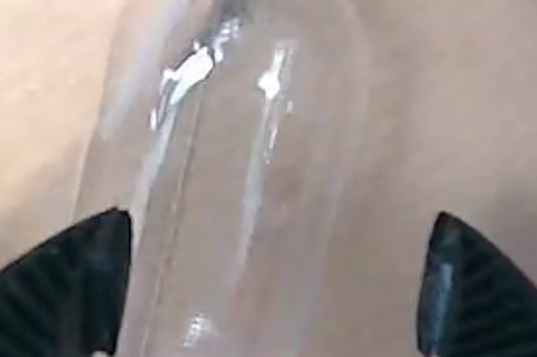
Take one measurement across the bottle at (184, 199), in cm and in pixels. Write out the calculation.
Actual span ≈ 4.8 cm
Edges: (82, 174), (328, 234)
Apparent span = √((328 − 82)² + (234 − 174)²) = 253 px
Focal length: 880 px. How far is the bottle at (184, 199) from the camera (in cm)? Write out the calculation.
Distance from the camera = focal length × actual span / apparent span = 880 × 4.8 / 253 = 16.7 cm
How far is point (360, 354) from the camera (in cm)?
16.8
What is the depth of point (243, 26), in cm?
15.3
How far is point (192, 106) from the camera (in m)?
0.160
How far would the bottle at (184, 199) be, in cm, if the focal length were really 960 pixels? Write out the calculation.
Distance from the camera = focal length × actual span / apparent span = 960 × 4.8 / 253 = 18.2 cm
